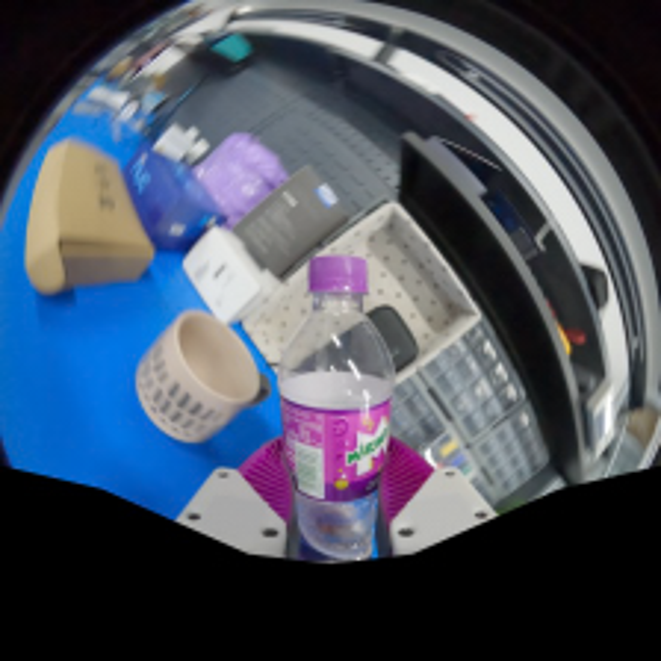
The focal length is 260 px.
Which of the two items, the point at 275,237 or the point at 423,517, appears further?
the point at 275,237

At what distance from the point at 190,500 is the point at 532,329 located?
22.73 inches

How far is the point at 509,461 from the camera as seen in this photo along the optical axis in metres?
0.476

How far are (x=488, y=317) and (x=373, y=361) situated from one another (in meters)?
0.664

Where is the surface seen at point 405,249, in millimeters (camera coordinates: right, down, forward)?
(140, -152, 459)

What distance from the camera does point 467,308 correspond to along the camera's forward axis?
0.396 meters

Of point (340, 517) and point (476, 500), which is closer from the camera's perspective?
point (476, 500)

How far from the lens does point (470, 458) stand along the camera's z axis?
464 millimetres

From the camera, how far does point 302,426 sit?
105 millimetres

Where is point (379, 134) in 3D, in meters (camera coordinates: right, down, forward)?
(0.145, -0.594, 0.606)

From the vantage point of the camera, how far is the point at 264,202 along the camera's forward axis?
421mm

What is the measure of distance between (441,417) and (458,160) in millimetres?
521

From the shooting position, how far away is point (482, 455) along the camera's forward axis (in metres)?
0.491

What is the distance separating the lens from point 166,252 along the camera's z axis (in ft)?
1.192

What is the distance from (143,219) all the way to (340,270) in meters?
0.359

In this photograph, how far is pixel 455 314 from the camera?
44.0cm

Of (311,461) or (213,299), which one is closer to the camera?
(311,461)

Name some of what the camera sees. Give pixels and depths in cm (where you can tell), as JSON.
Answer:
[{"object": "clear plastic container", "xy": [450, 379]}, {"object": "beige ribbed cup", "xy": [199, 373]}, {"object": "white box", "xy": [228, 275], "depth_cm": 38.3}, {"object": "blue counter", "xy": [75, 370]}, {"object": "clear plastic water bottle", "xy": [337, 414]}, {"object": "dark monitor", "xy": [497, 237], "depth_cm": 32.3}]
